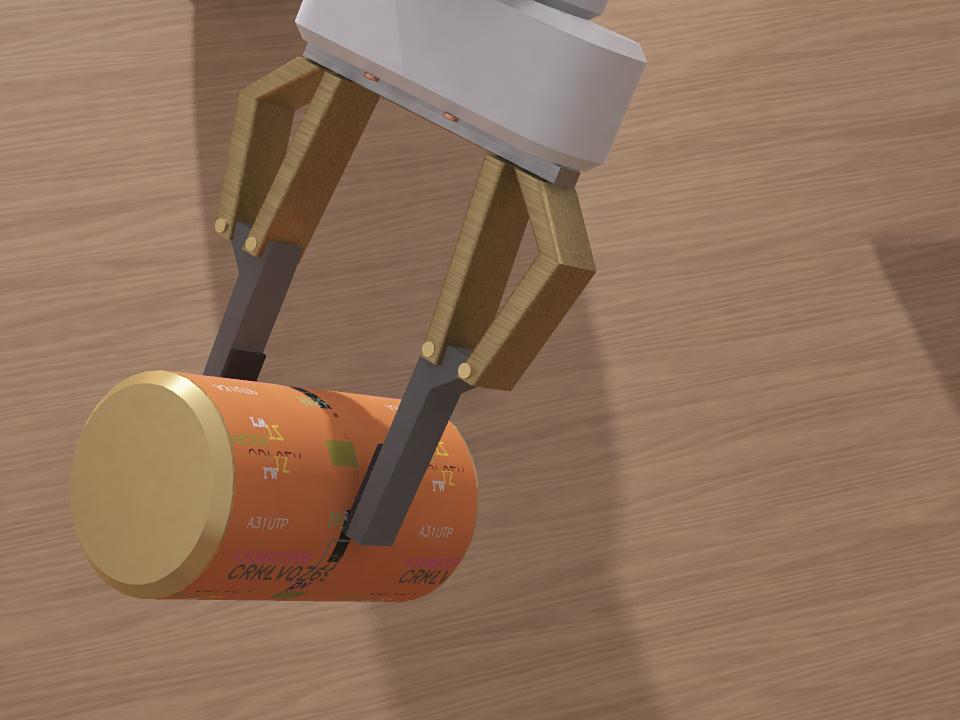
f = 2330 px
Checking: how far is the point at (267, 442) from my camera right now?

67.0 centimeters

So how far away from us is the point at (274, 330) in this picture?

105.3 centimeters

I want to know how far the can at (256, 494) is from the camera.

66.2 centimeters

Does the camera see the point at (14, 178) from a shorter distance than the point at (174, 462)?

no

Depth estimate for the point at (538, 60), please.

65.2 centimeters

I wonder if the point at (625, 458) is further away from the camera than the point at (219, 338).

yes

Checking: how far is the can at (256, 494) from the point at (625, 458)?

43.4 centimeters

